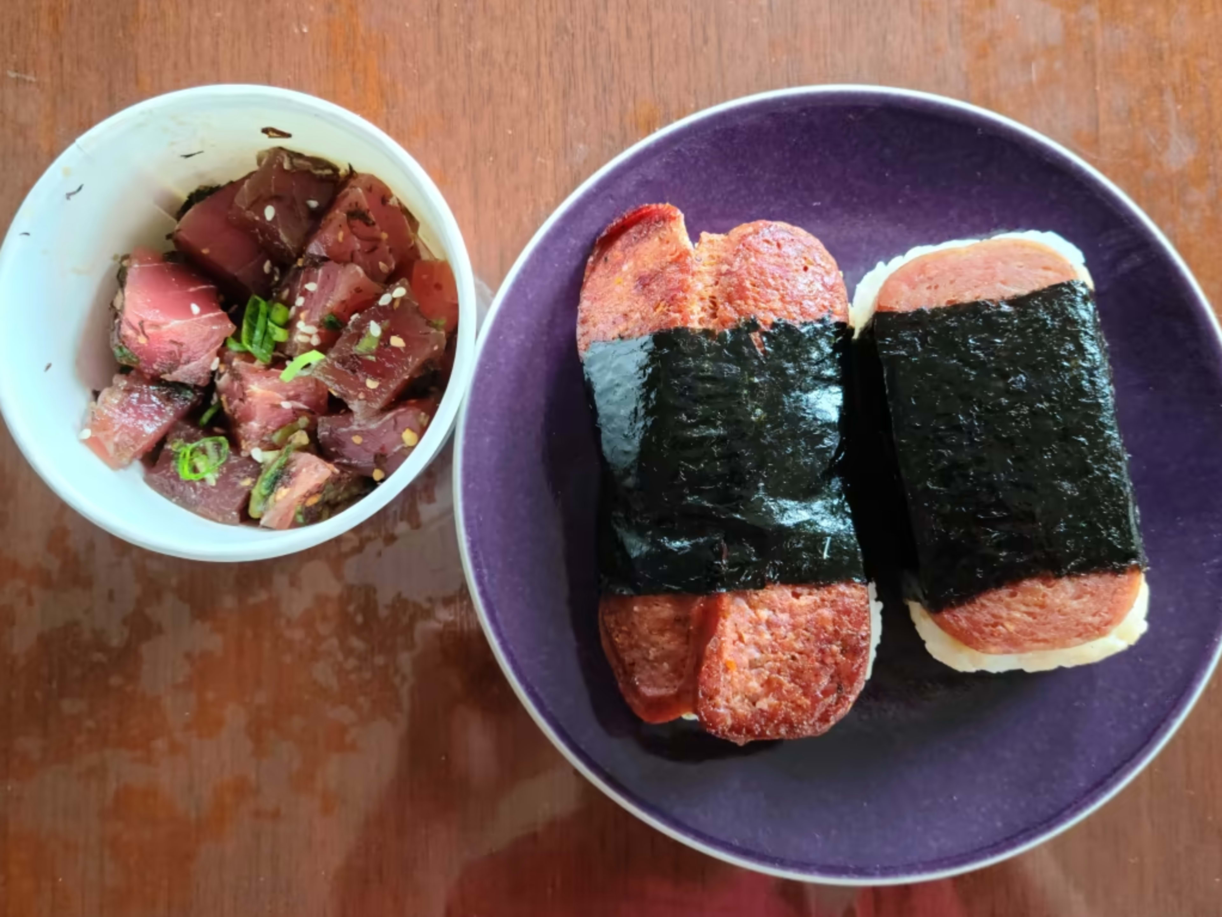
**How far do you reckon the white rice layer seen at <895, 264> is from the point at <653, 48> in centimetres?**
Estimated: 8.2 cm.

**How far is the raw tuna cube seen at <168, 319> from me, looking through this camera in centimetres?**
It's about 22.4 cm away.

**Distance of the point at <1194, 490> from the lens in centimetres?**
Looks like 25.3 cm.

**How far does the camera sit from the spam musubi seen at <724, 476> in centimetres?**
It's about 22.9 cm away.

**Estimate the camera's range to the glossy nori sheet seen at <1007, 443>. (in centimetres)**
Somewhere near 23.0 cm.

